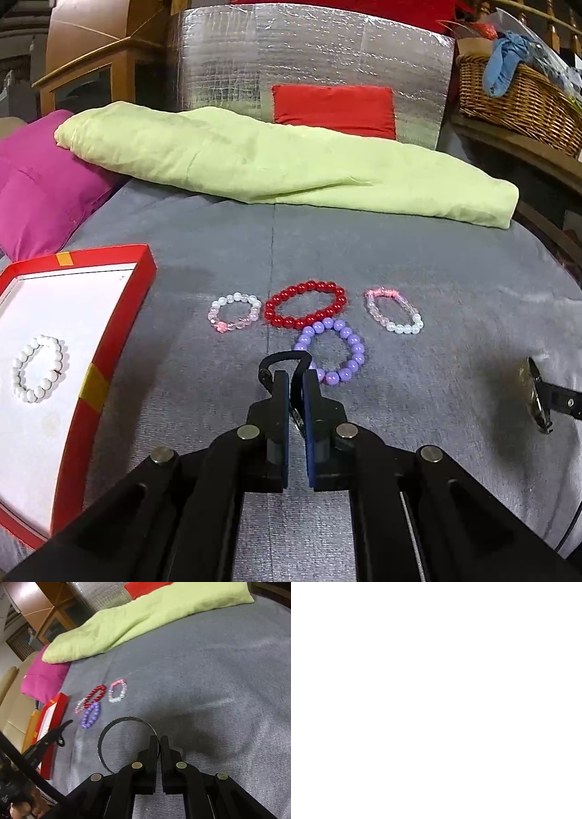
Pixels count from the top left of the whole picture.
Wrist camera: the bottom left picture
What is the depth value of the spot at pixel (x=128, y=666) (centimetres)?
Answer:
Roughly 28.7 cm.
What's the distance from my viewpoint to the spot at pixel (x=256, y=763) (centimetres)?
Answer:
Roughly 7.8 cm.
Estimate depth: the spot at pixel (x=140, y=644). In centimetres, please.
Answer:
Roughly 33.0 cm.
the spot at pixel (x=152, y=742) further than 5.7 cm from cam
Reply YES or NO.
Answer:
YES.
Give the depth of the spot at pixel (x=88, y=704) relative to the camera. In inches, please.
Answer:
Roughly 11.6 in.
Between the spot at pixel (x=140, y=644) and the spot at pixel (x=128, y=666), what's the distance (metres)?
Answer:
Roughly 0.090 m.
